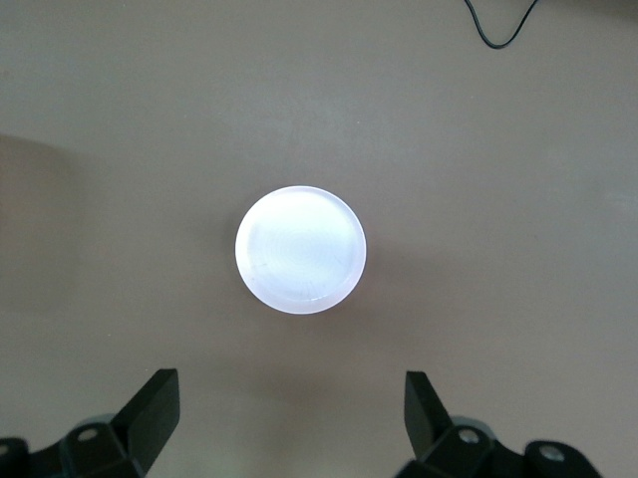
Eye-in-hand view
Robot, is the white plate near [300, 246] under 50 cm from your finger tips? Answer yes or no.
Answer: Yes.
